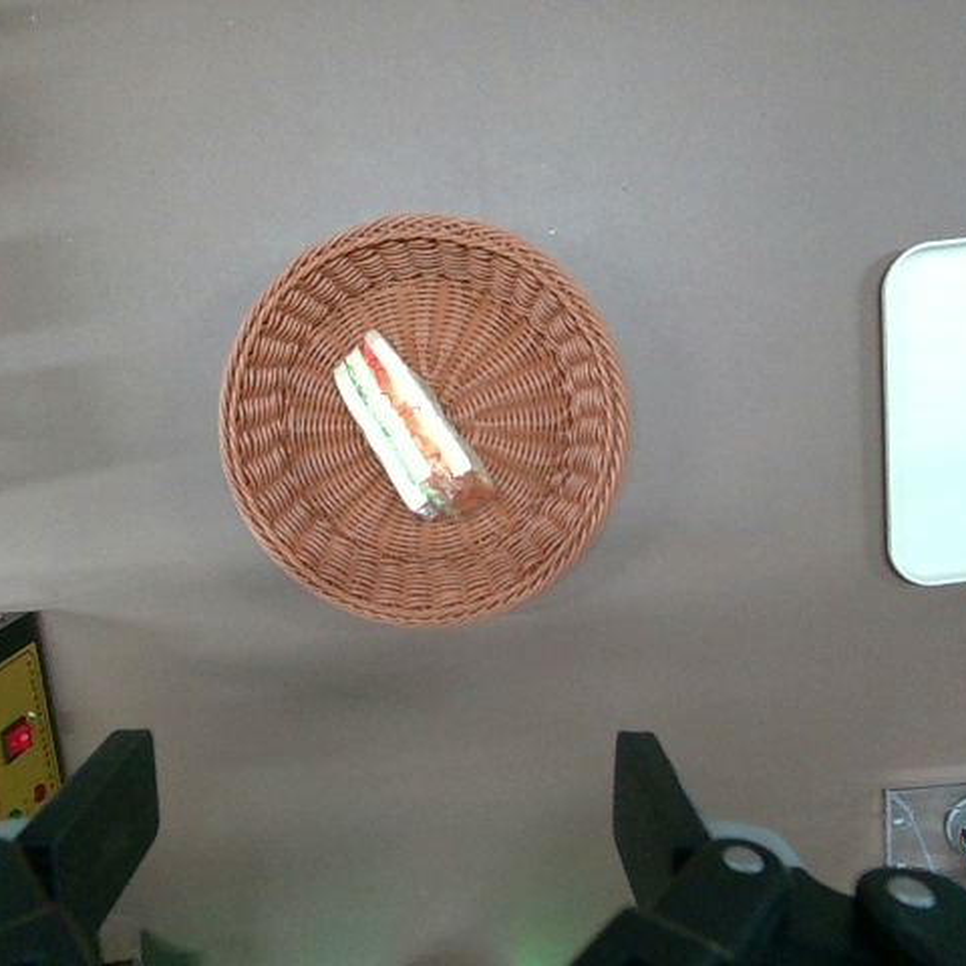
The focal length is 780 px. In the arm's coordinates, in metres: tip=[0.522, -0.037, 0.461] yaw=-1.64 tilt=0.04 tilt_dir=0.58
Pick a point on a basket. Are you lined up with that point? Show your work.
Basket: pixel (284, 504)
Going straight down, the gripper lands at: (441, 503)
Error right in the image ~ -0.122 m
Error up in the image ~ -0.012 m
Image right, in the arm's axes = (cos(yaw), sin(yaw)) = (cos(-1.64), sin(-1.64)) = (-0.069, -0.998)
Image up, in the arm's axes = (-sin(yaw), cos(yaw)) = (0.998, -0.069)
Move = error right * image right + error up * image up = -0.122 * (-0.069, -0.998) + (-0.012) * (0.998, -0.069) = (-0.004, 0.123) m
Target = tip + move = (0.522, -0.037) + (-0.004, 0.123) = (0.518, 0.086) m
Distance to move = sqrt((-0.004)**2 + 0.123**2) = 0.123 m
Lined up (within 0.02 m)? 0.123 >= 0.02, so no
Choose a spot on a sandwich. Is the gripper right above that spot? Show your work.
Sandwich: pixel (405, 429)
Going straight down, the gripper lands at: (441, 503)
Error right in the image ~ -0.024 m
Error up in the image ~ 0.047 m
Image right, in the arm's axes = (cos(yaw), sin(yaw)) = (cos(-1.64), sin(-1.64)) = (-0.069, -0.998)
Image up, in the arm's axes = (-sin(yaw), cos(yaw)) = (0.998, -0.069)
Move = error right * image right + error up * image up = -0.024 * (-0.069, -0.998) + 0.047 * (0.998, -0.069) = (0.049, 0.021) m
Target = tip + move = (0.522, -0.037) + (0.049, 0.021) = (0.571, -0.016) m
Distance to move = sqrt(0.049**2 + 0.021**2) = 0.053 m
Lined up (within 0.02 m)? 0.053 >= 0.02, so no
